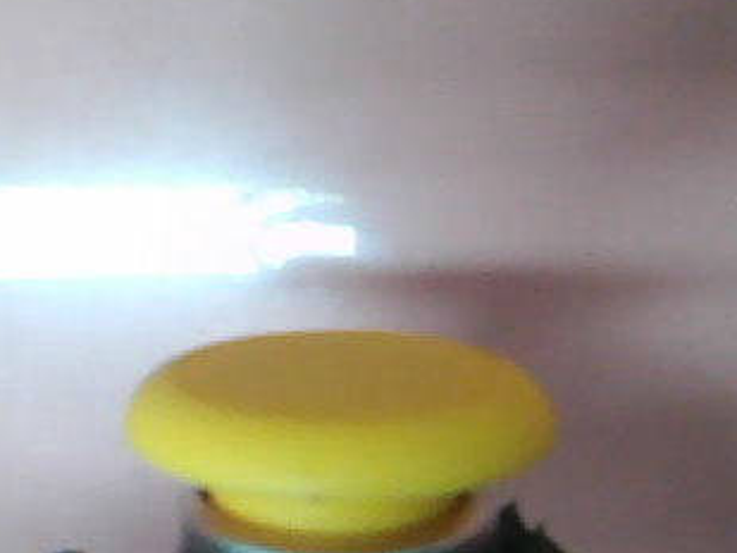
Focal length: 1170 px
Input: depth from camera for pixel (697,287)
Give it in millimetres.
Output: roughly 168 mm
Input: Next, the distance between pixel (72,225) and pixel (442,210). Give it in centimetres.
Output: roughly 5 cm
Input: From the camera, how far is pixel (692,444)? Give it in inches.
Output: roughly 7 in
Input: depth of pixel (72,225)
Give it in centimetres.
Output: roughly 17 cm
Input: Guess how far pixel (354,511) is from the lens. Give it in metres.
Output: roughly 0.09 m
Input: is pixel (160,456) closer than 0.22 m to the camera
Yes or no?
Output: yes
